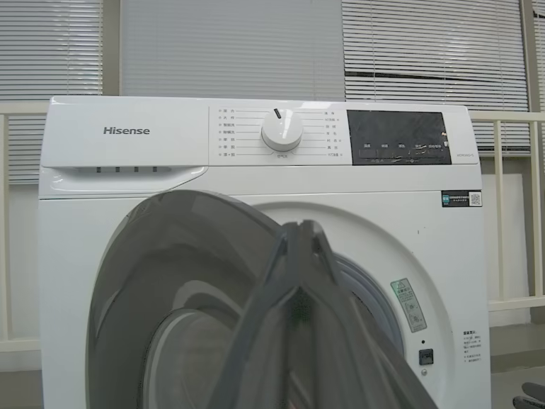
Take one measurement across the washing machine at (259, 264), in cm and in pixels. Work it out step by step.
Real span ≈ 54.3 cm
Edges: (39, 264), (485, 264)
Span in the image = 485 - 39 = 446 px
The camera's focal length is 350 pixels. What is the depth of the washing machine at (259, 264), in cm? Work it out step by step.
Distance = focal length * real span / span in the image = 350 * 54.3 / 446 = 42.6 cm
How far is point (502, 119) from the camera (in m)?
1.164
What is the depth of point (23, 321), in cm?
93.3
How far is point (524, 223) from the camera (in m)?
1.377
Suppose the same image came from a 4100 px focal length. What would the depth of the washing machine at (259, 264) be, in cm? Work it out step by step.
Distance = focal length * real span / span in the image = 4100 * 54.3 / 446 = 499.2 cm
